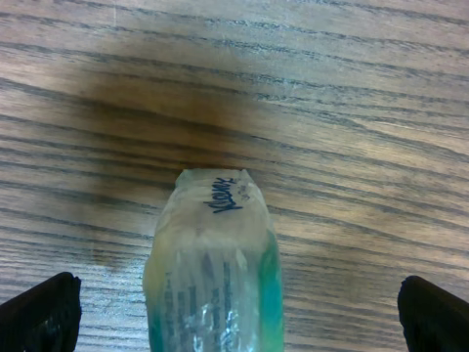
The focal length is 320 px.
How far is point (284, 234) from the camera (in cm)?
11.5
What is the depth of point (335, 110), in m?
0.107
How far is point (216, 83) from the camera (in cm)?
10.0
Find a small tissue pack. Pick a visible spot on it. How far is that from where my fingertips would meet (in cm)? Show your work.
Where the fingertips would meet: pixel (246, 290), depth ~ 9.5 cm
Small tissue pack: pixel (216, 264), depth ~ 6.0 cm
Forward = object depth - fingertip depth = 6.0 - 9.5 = -3.5 cm
Right of the fingertips ~ -0.6 cm
Down from the fingertips ~ -1.8 cm
Straight-line distance = sqrt(forward**2 + right**2 + down**2) = sqrt((-3.5)**2 + (-0.6)**2 + (-1.8)**2) = 4.0 cm
